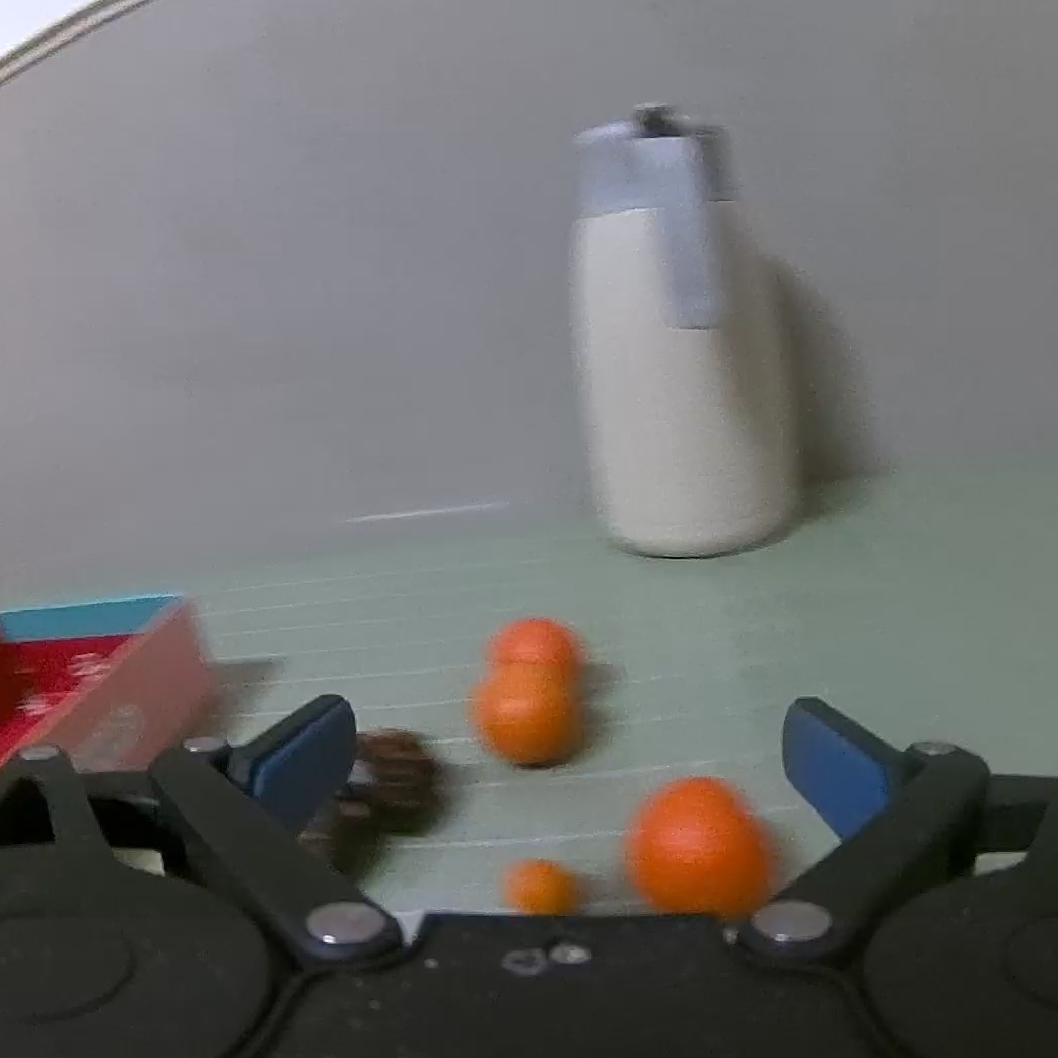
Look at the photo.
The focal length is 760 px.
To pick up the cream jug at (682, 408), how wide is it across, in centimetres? 13.5 cm
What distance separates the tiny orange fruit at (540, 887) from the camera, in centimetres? 20.7 cm
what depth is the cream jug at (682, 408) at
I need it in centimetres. 44.0 cm
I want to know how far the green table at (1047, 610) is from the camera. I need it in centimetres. 32.6 cm
